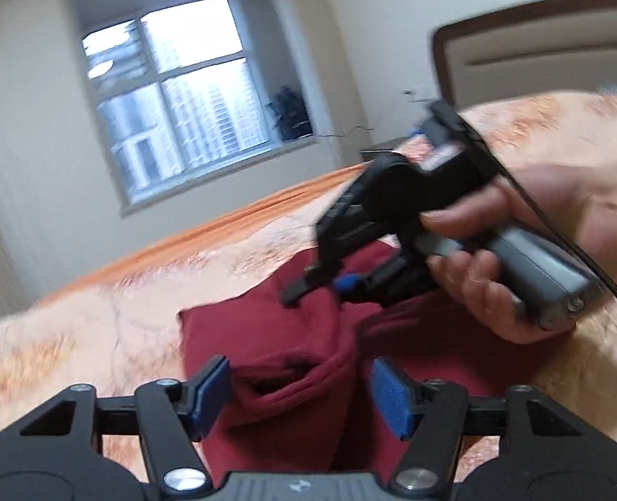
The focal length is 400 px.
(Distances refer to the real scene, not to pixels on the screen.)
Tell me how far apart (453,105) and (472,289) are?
6.760ft

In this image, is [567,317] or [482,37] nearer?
[567,317]

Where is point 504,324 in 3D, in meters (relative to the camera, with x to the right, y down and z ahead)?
(0.109, 0.040, 0.198)

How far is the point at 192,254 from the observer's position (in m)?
0.61

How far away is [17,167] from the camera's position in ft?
6.56

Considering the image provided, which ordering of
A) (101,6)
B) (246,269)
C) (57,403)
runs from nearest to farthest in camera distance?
(57,403) → (246,269) → (101,6)

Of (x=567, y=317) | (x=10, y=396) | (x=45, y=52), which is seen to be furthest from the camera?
(x=45, y=52)

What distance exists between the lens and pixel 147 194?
254.9 cm

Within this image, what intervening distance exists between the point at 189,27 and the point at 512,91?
2.83 meters

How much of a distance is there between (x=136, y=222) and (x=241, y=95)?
1589mm

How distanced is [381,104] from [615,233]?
2815 mm

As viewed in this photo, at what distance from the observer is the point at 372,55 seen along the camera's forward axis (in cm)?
258.5

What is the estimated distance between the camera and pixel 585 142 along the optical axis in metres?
0.63

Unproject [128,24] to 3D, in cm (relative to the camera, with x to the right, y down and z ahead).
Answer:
(-156.8, -201.2, 282.6)

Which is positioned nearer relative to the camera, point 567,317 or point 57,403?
point 57,403

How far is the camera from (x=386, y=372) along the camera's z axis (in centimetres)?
12.3

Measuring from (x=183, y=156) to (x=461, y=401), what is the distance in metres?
3.33

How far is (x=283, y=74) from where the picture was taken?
10.867 ft

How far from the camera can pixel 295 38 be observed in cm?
273.2

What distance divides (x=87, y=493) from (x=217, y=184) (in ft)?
9.01

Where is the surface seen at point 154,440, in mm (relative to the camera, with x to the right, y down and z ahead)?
(-31, 38, 69)

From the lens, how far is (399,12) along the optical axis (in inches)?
84.73

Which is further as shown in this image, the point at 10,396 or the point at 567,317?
the point at 10,396
